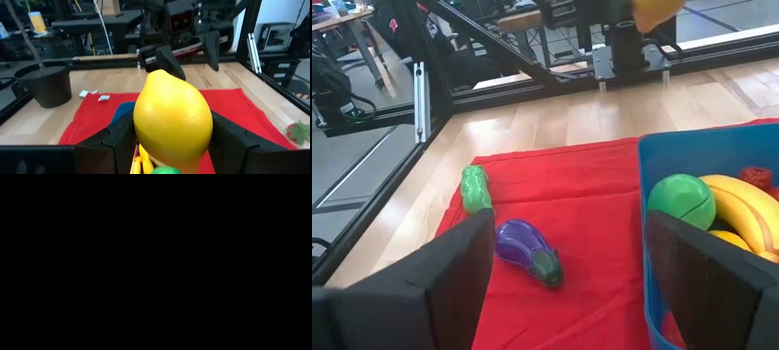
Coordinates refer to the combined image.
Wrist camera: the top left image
Estimate the camera's range to the yellow lemon @ <172, 118>. Give it in millimeters. Leave out the unit. 77
